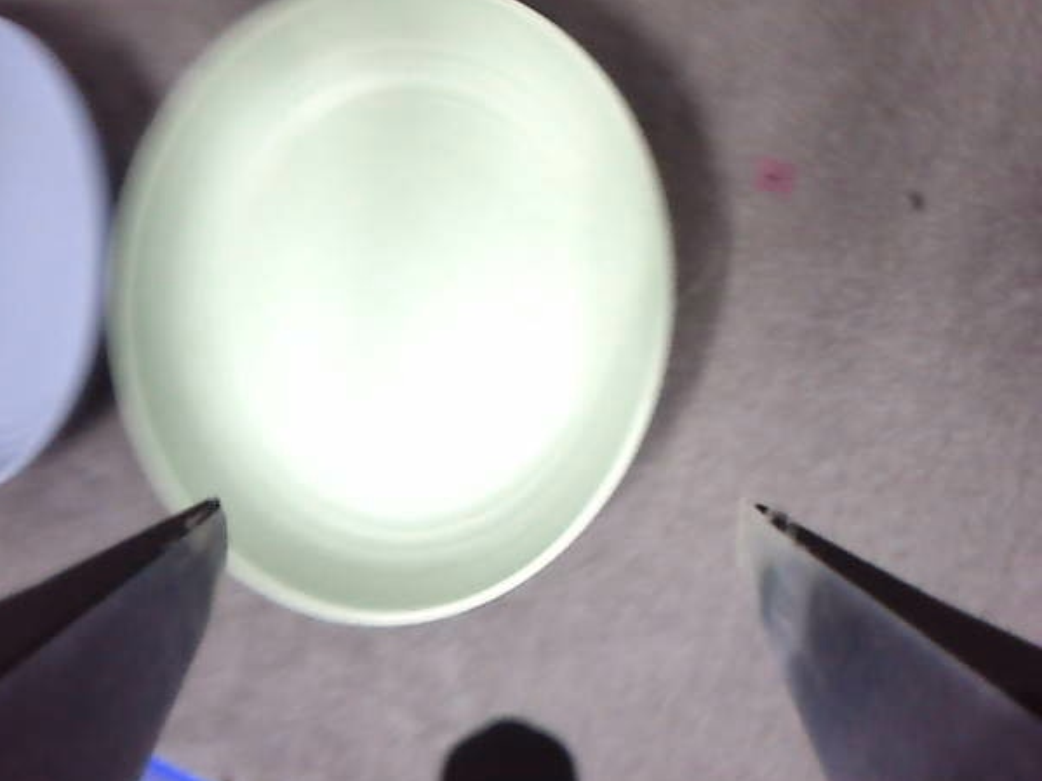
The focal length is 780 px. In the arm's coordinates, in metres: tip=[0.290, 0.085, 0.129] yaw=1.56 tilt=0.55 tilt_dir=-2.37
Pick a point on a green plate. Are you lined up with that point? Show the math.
Green plate: at (390, 329)
Going straight down, the gripper lands at: (628, 468)
Gap right in the picture ~ -0.087 m
Gap up in the picture ~ 0.041 m
Picture right, in the arm's axes = (cos(yaw), sin(yaw)) = (cos(1.56), sin(1.56)) = (0.011, 1.000)
Picture up, in the arm's axes = (-sin(yaw), cos(yaw)) = (-1.000, 0.011)
Move = gap right * picture right + gap up * picture up = -0.087 * (0.011, 1.000) + 0.041 * (-1.000, 0.011) = (-0.042, -0.087) m
Target = tip + move = (0.290, 0.085) + (-0.042, -0.087) = (0.248, -0.002) m
Length of the move = sqrt((-0.042)**2 + (-0.087)**2) = 0.097 m
Lined up (within 0.02 m)? 0.097 >= 0.02, so no
